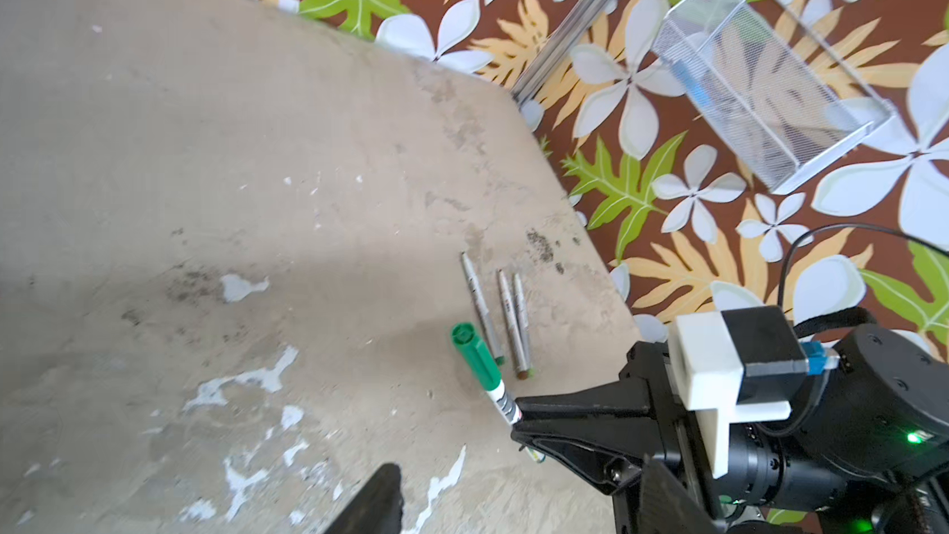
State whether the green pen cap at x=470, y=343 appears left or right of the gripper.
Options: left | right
left
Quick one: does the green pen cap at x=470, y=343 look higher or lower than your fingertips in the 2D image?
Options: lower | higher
higher
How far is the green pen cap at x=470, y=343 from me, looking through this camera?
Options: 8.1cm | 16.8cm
16.8cm
